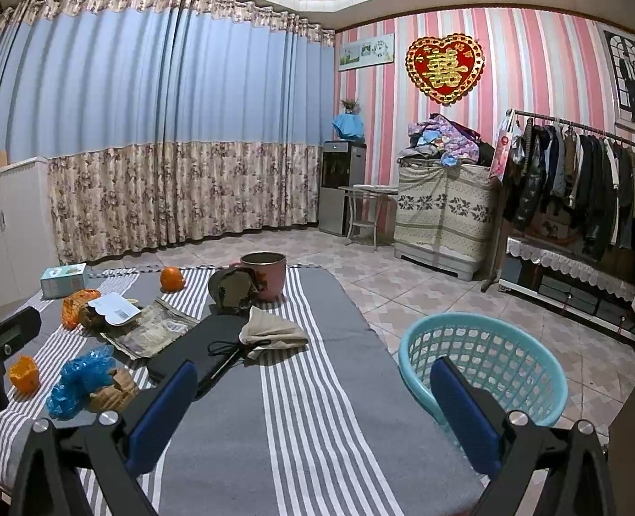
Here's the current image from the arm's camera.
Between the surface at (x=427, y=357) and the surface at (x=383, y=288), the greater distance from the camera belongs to the surface at (x=383, y=288).
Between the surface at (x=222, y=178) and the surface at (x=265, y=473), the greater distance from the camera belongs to the surface at (x=222, y=178).
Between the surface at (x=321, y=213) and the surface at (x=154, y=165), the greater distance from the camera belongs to the surface at (x=321, y=213).
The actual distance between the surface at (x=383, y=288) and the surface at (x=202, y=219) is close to 5.8 feet.
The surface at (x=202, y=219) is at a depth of 8.1 feet.
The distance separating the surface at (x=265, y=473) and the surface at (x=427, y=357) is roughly 1.0 feet.
